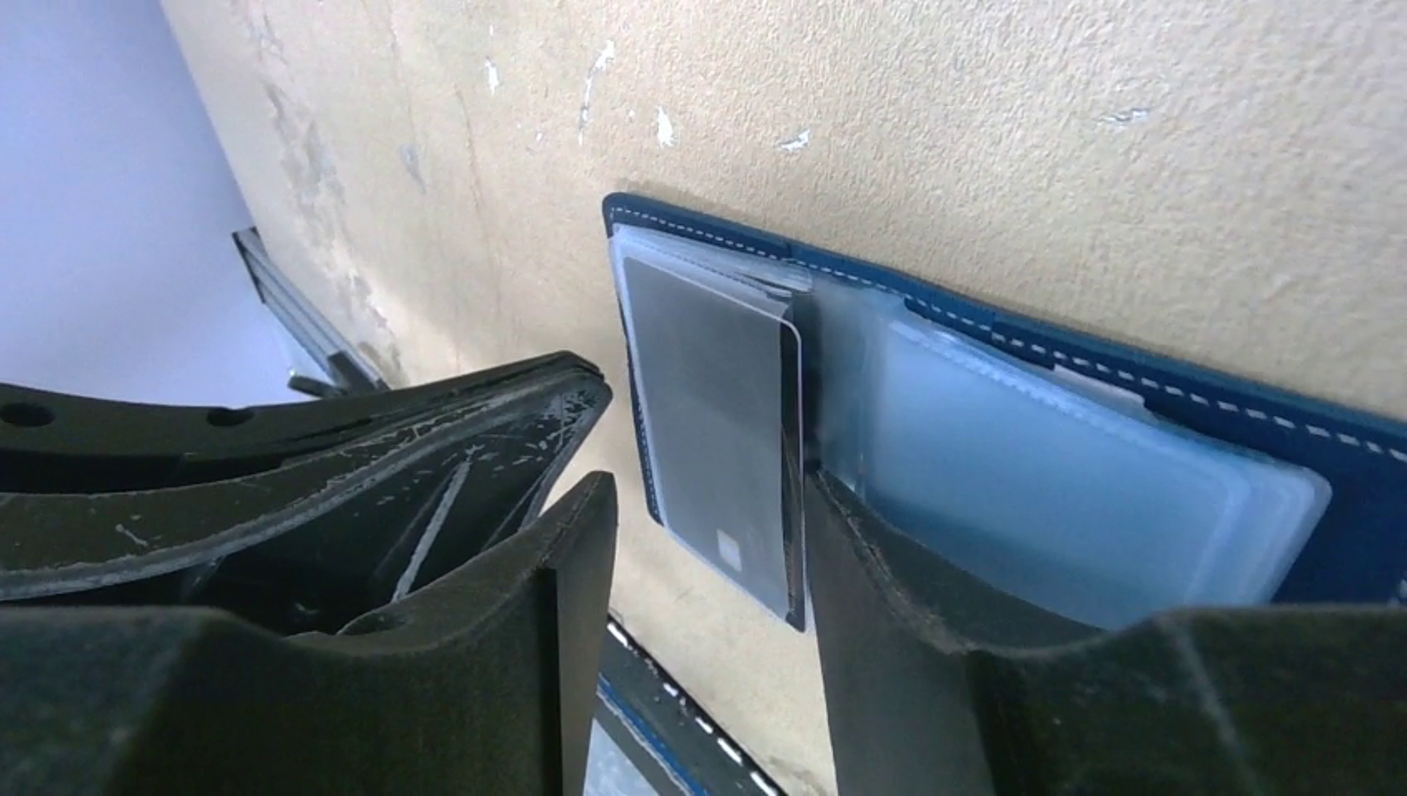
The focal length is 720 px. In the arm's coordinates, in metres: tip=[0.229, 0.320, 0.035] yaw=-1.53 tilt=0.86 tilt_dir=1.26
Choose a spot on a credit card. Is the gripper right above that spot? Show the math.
Credit card: pixel (704, 367)
Going straight down, the gripper lands at: (756, 454)
Error right in the image ≈ -0.015 m
Error up in the image ≈ 0.016 m
Image right, in the arm's axes = (cos(yaw), sin(yaw)) = (cos(-1.53), sin(-1.53)) = (0.041, -0.999)
Image up, in the arm's axes = (-sin(yaw), cos(yaw)) = (0.999, 0.041)
Move = error right * image right + error up * image up = -0.015 * (0.041, -0.999) + 0.016 * (0.999, 0.041) = (0.015, 0.016) m
Goal = tip + move = (0.229, 0.320) + (0.015, 0.016) = (0.244, 0.336) m
Distance to move = sqrt(0.015^2 + 0.016^2) = 0.022 m
Lined up (within 0.02 m)? 0.022 >= 0.02, so no
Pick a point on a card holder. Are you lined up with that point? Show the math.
Card holder: pixel (1369, 516)
Going straight down, the gripper lands at: (756, 454)
Error right in the image ≈ 0.092 m
Error up in the image ≈ 0.042 m, after correcting for the viewing angle (in raw pixels, the point is below the landing spot)
Image right, in the arm's axes = (cos(yaw), sin(yaw)) = (cos(-1.53), sin(-1.53)) = (0.041, -0.999)
Image up, in the arm's axes = (-sin(yaw), cos(yaw)) = (0.999, 0.041)
Move = error right * image right + error up * image up = 0.092 * (0.041, -0.999) + 0.042 * (0.999, 0.041) = (0.046, -0.090) m
Goal = tip + move = (0.229, 0.320) + (0.046, -0.090) = (0.275, 0.230) m
Distance to move = sqrt(0.046^2 + (-0.090)^2) = 0.101 m
Lined up (within 0.02 m)? 0.101 >= 0.02, so no
